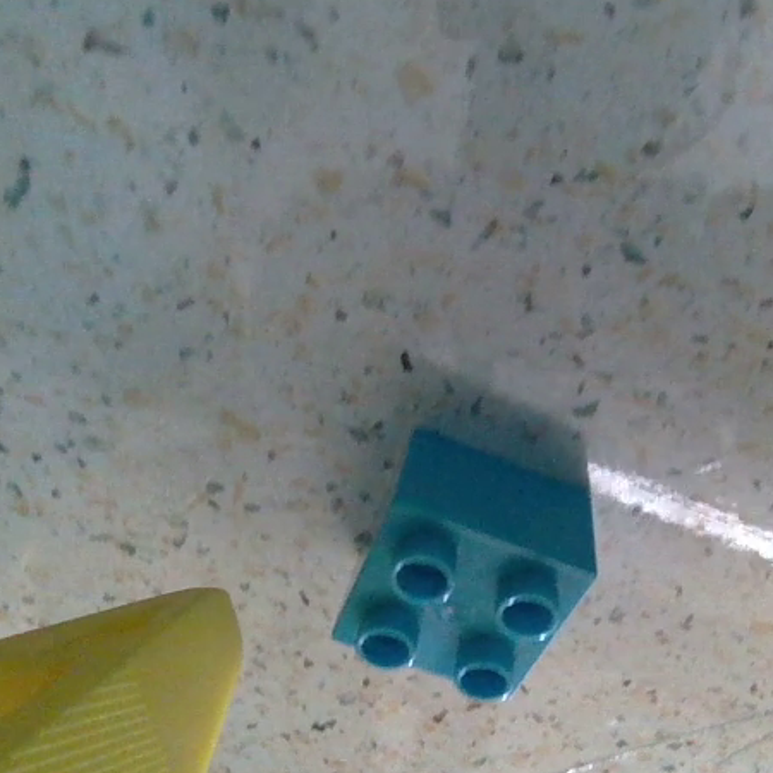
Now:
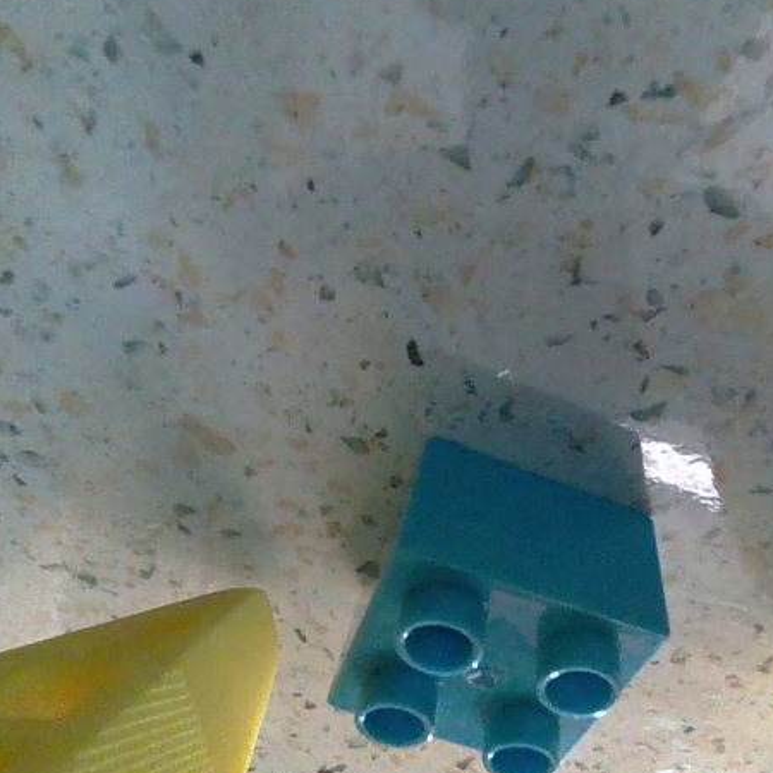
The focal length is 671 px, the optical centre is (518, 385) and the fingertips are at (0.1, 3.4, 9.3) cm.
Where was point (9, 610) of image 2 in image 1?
[57, 577]
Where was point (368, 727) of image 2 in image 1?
[365, 651]
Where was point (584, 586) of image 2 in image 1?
[533, 537]
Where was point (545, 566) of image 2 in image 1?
[503, 522]
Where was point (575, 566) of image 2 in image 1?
[527, 524]
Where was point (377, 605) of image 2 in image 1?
[371, 559]
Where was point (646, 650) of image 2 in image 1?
[580, 587]
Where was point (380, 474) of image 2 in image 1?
[376, 458]
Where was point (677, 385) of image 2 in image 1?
[606, 388]
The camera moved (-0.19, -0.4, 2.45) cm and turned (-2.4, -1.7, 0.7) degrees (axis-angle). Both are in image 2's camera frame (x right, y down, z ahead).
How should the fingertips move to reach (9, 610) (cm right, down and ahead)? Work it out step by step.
Same point in image 1: (57, 577)
Lens distortion: small
With the camera's turn undone = (57, 577) rotated by (2.4, 1.7, -0.7) degrees = (93, 549)
Parallax in x = 93 - 9 = 84 px
Pixels from centre = 93 - 518 = -425 px
Depth = (focal length · move right - pixels from centre · move ahead) / parallax = (671 · (-0.19) - (-425) · 2.45) / 84 = (-127.49 - (-1041.25)) / 84 = 913.76 / 84 = 10.9 cm
Right of the camera = (x - centre x) · depth / focal length = (9 - 518) · 10.9 / 671 = -8.3 cm
Down from the camera = (y - centre y) · depth / focal length = (610 - 385) · 10.9 / 671 = 3.7 cm
From the fingertips = (right, down, depth) - fingertips = (-8.3, 3.7, 10.9) - (0.1, 3.4, 9.3) = (-8.4, 0.3, 1.6) cm
Between the fingers? no
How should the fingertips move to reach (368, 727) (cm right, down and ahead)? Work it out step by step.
Same point in image 1: (365, 651)
Lens distortion: small
With the camera's turn undone = (365, 651) rotated by (2.4, 1.7, -0.7) degrees = (391, 619)
Parallax in y = 619 - 727 = -108 px
Pixels from centre = 619 - 385 = 234 px
Depth = (focal length · move down - pixels from centre · move ahead) / parallax = (671 · (-0.4) - 234 · 2.45) / (-108) = (-268.4 - 573.3) / (-108) = -841.7 / (-108) = 7.8 cm
Right of the camera = (x - centre x) · depth / focal length = (368 - 518) · 7.8 / 671 = -1.7 cm
Down from the camera = (y - centre y) · depth / focal length = (727 - 385) · 7.8 / 671 = 4.0 cm
From the fingertips = (right, down, depth) - fingertips = (-1.7, 4.0, 7.8) - (0.1, 3.4, 9.3) = (-1.8, 0.6, -1.5) cm
Between the fingers? yes
